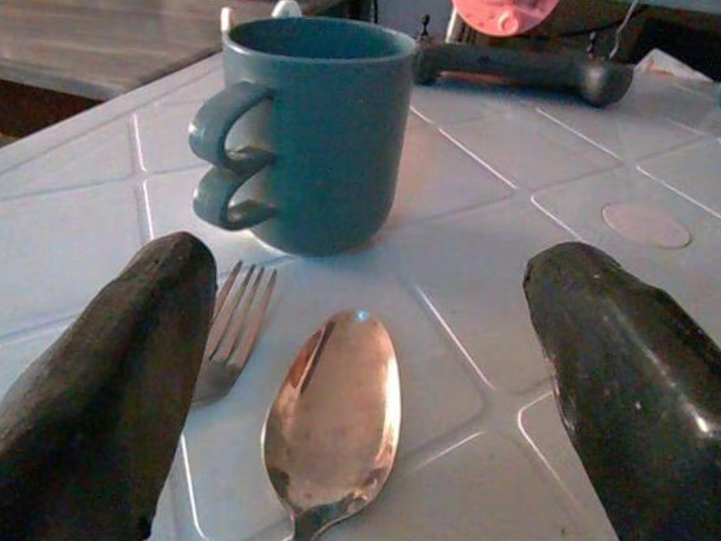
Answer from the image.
true width of the spoon: 4.1 cm.
the spoon depth estimate: 15.9 cm.
